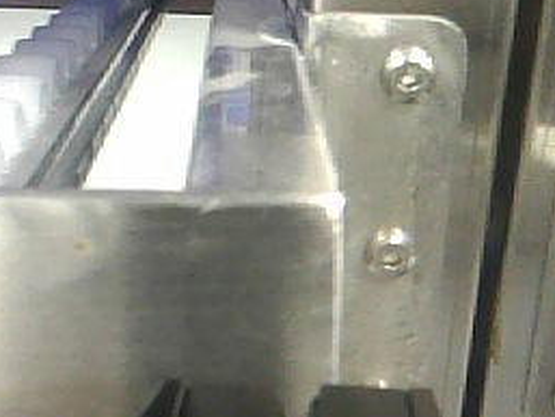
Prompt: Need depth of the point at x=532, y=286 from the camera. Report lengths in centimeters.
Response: 28.5 cm.

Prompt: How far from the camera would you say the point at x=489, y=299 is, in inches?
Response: 11.3 in.

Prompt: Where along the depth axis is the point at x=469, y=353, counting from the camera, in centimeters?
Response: 30.4 cm.

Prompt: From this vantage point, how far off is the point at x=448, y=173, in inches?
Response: 10.4 in.

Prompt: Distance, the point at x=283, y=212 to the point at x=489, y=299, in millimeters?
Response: 161 mm.

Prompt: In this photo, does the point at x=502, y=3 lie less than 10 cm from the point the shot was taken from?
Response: No.

